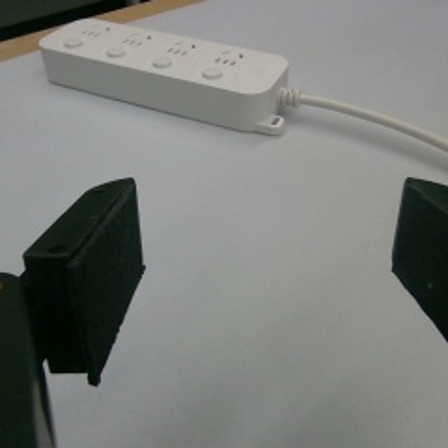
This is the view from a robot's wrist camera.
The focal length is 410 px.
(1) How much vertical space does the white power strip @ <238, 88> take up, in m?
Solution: 0.035 m
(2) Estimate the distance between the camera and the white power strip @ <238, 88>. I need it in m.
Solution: 0.280 m
